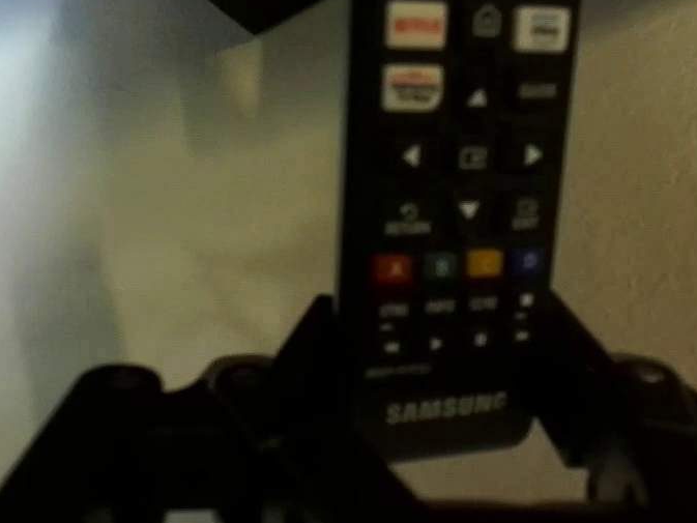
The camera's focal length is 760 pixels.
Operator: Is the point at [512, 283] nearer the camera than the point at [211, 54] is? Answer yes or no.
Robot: Yes.
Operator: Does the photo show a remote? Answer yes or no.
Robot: Yes.
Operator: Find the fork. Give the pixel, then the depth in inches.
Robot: I don't see any fork in this image.
